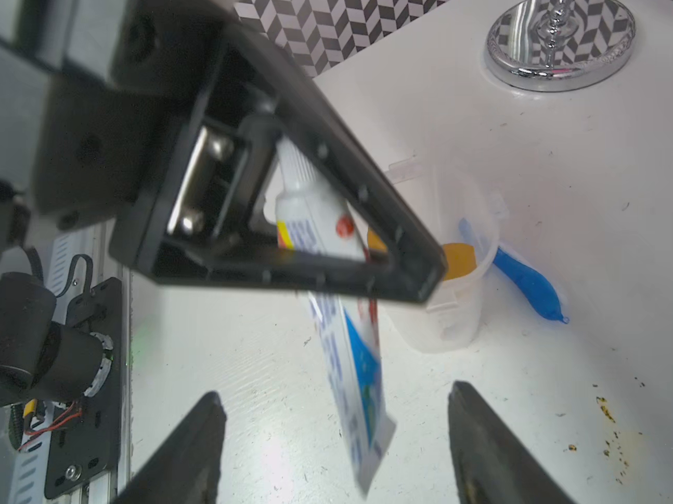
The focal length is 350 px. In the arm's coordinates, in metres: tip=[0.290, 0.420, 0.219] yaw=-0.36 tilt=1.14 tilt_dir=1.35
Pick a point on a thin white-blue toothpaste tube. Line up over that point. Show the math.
Thin white-blue toothpaste tube: pixel (352, 356)
Spot straight below the gripper: (398, 463)
Error right in the image ≈ 0.007 m (as if seen from straight overhead; perspective puts the point's pixel left of the landing spot)
Error up in the image ≈ 0.015 m
Image right, in the arm's axes = (cos(yaw), sin(yaw)) = (cos(-0.36), sin(-0.36)) = (0.936, -0.352)
Image up, in the arm's axes = (-sin(yaw), cos(yaw)) = (0.352, 0.936)
Move = error right · image right + error up · image up = 0.007 · (0.936, -0.352) + 0.015 · (0.352, 0.936) = (0.012, 0.012) m
Goal = tip + move = (0.290, 0.420) + (0.012, 0.012) = (0.302, 0.432) m
Distance to move = √(0.012² + 0.012²) = 0.017 m
Lined up to begin with (within 0.02 m)? 0.017 < 0.02, so yes
